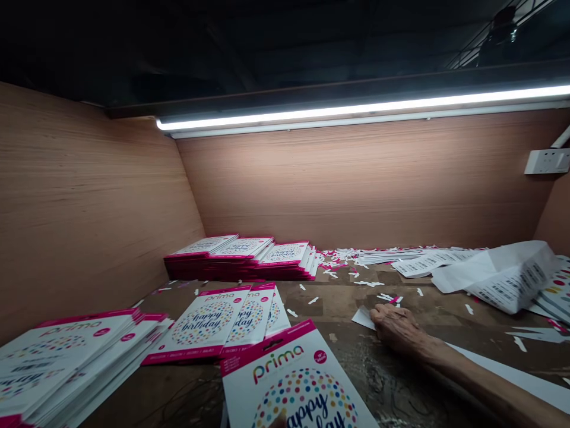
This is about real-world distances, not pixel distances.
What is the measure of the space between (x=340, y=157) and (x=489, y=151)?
17.74 inches

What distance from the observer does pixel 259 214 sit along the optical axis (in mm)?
708

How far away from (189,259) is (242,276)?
173mm

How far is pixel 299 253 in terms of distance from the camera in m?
0.599

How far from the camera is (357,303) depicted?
41.5 cm

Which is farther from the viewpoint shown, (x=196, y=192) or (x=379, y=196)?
(x=196, y=192)

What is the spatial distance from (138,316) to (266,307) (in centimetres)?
23.9

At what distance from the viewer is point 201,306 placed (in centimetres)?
48.3

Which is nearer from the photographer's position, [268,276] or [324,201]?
[268,276]

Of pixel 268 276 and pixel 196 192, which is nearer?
pixel 268 276

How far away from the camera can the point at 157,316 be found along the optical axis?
1.354 ft

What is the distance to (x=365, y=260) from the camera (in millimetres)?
600

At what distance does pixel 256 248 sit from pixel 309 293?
24.6 centimetres

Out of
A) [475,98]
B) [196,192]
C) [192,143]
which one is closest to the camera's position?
[475,98]

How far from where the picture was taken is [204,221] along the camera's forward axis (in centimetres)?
78.5

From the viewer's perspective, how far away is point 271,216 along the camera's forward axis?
70.0cm

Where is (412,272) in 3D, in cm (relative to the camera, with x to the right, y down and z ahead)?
(36.3, 22.3, 48.6)

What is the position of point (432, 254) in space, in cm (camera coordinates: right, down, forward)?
(47.5, 17.3, 53.5)

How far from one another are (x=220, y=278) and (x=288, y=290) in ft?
0.718

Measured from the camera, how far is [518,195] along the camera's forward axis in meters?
0.504

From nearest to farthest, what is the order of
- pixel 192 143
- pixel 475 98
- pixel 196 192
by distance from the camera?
pixel 475 98
pixel 192 143
pixel 196 192

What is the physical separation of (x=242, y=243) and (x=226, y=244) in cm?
5.3

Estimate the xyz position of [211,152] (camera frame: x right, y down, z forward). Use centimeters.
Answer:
(-23.8, -26.9, 66.3)
